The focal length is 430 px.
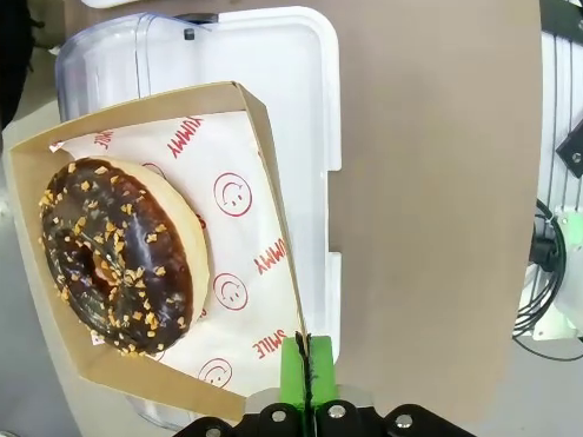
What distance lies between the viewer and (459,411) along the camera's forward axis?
57.7 centimetres

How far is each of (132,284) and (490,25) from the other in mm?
463

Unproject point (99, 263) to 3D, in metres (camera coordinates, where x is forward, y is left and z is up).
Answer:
(0.156, 0.075, -0.017)

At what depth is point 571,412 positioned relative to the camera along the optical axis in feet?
4.248

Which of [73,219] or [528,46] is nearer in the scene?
[73,219]

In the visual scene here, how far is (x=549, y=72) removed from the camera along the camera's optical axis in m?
0.549

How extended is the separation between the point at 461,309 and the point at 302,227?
23.8 centimetres

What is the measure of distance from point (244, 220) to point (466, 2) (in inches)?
16.41

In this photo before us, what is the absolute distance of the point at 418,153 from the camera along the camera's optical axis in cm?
47.5

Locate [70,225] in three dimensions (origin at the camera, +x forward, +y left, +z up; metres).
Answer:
(0.153, 0.087, -0.002)

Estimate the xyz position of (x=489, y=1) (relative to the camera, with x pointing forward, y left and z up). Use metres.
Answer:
(0.409, -0.227, 0.248)

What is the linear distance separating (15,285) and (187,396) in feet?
6.630

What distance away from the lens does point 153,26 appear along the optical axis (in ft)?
1.466

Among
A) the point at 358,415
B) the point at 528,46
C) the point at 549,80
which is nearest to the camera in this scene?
the point at 358,415

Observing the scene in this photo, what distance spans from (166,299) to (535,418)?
1.687 metres

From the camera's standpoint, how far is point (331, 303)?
52.4cm

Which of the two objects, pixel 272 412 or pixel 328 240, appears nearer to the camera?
pixel 272 412

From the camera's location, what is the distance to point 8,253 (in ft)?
5.532

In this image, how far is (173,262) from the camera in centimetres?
14.7

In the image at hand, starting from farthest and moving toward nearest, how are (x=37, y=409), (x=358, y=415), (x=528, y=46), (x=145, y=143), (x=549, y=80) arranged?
(x=37, y=409), (x=549, y=80), (x=528, y=46), (x=145, y=143), (x=358, y=415)

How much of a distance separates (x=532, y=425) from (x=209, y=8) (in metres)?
1.707

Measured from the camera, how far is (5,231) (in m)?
1.653
